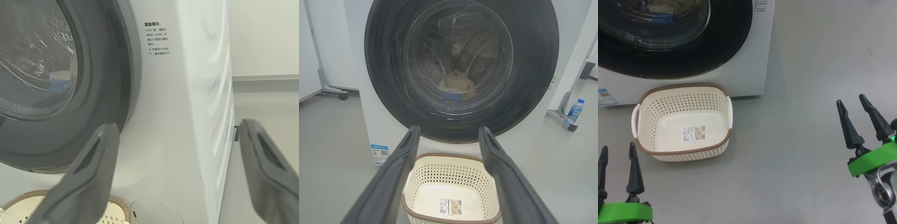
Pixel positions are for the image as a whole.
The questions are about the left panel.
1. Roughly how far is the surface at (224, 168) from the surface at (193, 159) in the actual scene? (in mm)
253 mm
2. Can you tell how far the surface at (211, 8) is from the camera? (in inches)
20.2 in
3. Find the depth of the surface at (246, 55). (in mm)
986 mm
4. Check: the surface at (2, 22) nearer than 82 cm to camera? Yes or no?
yes
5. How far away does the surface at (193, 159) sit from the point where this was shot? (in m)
0.485 m
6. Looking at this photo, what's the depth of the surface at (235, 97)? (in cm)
108.0 cm
